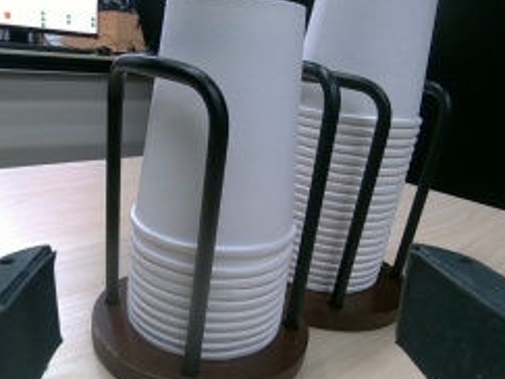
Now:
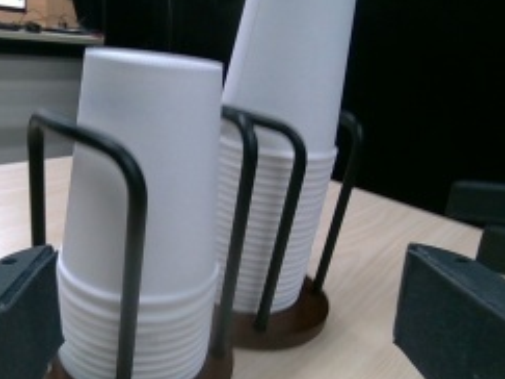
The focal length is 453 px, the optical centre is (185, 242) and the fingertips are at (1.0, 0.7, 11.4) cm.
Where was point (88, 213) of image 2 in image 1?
[166, 159]
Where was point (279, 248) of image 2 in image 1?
[358, 221]
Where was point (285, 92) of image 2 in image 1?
[368, 52]
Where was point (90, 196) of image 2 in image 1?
[169, 141]
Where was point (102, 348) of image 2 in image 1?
[174, 303]
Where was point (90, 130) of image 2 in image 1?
[173, 60]
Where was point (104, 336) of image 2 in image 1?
[177, 289]
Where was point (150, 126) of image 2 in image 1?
[231, 62]
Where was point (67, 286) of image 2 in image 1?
[141, 238]
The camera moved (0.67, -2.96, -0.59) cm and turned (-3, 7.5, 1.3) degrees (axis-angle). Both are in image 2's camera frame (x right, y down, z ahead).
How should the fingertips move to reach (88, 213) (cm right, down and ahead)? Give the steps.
In image 1: (166, 159)
Lens distortion: small
With the camera's turn undone = (166, 159) rotated by (3, -7.5, -1.3) degrees = (103, 134)
Parallax in y = 134 - 213 = -79 px
Pixels from centre = 134 - 242 = -108 px
Depth = (focal length * move down - pixels from centre * move ahead) / parallax = (453 * (-2.96) - (-108) * (-0.59)) / (-79) = (-1340.88 - 63.72) / (-79) = -1404.6 / (-79) = 17.8 cm
Right of the camera = (x - centre x) * depth / focal length = (88 - 185) * 17.8 / 453 = -3.8 cm
Down from the camera = (y - centre y) * depth / focal length = (213 - 242) * 17.8 / 453 = -1.1 cm
From the fingertips = (right, down, depth) - fingertips = (-3.8, -1.1, 17.8) - (1.0, 0.7, 11.4) = (-4.8, -1.8, 6.4) cm
Between the fingers? no
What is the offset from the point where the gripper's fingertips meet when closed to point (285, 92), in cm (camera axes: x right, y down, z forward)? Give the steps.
In image 1: (368, 52)
Lens distortion: small
With the camera's turn undone = (368, 52) rotated by (3, -7.5, -1.3) degrees = (301, 29)
Parallax in y = 29 - 92 = -63 px
Pixels from centre = 29 - 242 = -213 px
Depth = (focal length * move down - pixels from centre * move ahead) / parallax = (453 * (-2.96) - (-213) * (-0.59)) / (-63) = (-1340.88 - 125.67) / (-63) = -1466.55 / (-63) = 23.3 cm
Right of the camera = (x - centre x) * depth / focal length = (285 - 185) * 23.3 / 453 = 5.1 cm
Down from the camera = (y - centre y) * depth / focal length = (92 - 242) * 23.3 / 453 = -7.7 cm
From the fingertips = (right, down, depth) - fingertips = (5.1, -7.7, 23.3) - (1.0, 0.7, 11.4) = (4.1, -8.4, 11.9) cm
Between the fingers? no
